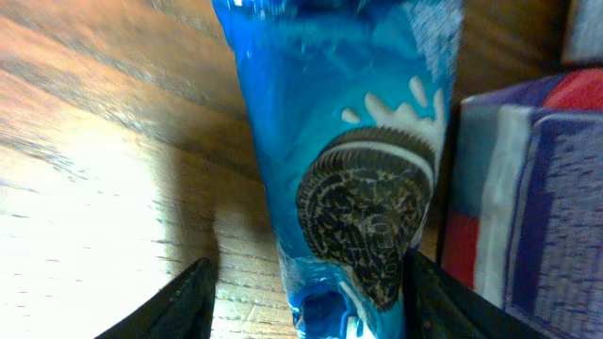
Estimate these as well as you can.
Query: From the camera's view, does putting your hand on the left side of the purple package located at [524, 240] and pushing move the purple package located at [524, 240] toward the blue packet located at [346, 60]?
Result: no
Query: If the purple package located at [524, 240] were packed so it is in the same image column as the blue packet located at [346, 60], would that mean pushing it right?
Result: no
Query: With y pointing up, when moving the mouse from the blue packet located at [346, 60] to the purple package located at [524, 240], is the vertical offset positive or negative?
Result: negative
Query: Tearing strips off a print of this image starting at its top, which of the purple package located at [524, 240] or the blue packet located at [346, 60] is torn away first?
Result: the blue packet
